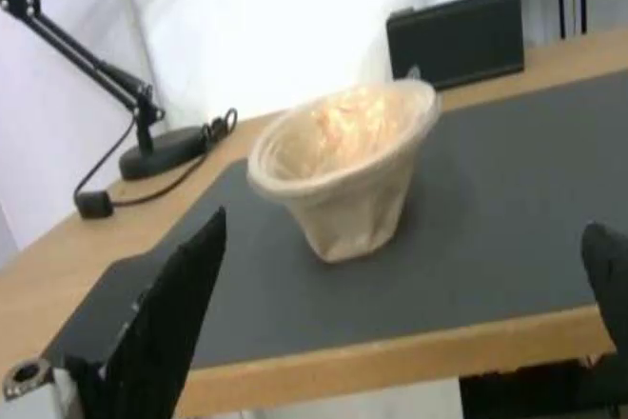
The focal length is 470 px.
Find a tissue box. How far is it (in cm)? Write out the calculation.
Location: (467, 40)
Endpoints: (390, 56), (521, 25)
Apparent span = sqrt((521 - 390)^2 + (56 - 25)^2) = 135 px
Real span: about 19.0 cm
Distance from the camera = focal length * real span / apparent span = 470 * 19.0 / 135 = 66.1 cm
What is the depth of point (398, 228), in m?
0.385
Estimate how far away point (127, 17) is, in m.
0.850
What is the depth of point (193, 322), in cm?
10.8
